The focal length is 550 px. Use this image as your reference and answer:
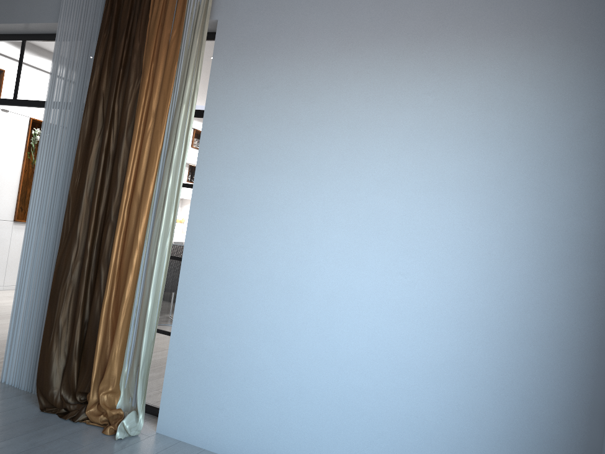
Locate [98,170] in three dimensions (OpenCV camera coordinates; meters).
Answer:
(-1.36, -0.38, 3.67)

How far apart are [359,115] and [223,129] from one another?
90cm

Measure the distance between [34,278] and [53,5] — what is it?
207cm

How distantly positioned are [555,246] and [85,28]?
3441mm

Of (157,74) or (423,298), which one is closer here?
(423,298)

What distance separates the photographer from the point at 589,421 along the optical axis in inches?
103

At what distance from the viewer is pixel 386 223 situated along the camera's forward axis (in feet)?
9.99

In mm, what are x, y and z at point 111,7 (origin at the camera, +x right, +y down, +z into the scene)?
(-1323, -1523, 3785)

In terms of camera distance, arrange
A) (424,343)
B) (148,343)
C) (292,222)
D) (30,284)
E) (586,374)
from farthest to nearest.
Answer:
(30,284), (148,343), (292,222), (424,343), (586,374)

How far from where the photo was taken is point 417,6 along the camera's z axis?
10.0 feet

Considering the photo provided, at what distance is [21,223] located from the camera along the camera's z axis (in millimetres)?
7642

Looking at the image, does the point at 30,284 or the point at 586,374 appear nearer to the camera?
the point at 586,374

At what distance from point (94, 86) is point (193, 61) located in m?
0.76

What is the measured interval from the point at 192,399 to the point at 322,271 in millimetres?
1190

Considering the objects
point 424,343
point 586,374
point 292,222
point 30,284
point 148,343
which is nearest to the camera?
point 586,374

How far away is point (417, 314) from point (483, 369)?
0.42 metres

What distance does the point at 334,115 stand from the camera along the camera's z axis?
3208 mm

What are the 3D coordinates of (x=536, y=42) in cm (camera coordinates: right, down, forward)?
(120, -94, 279)

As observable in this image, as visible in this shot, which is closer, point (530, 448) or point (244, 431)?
point (530, 448)

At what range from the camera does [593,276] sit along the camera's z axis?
263 cm

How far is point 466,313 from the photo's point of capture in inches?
112

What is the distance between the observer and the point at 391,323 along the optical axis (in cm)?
300

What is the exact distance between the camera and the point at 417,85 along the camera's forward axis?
9.92 feet
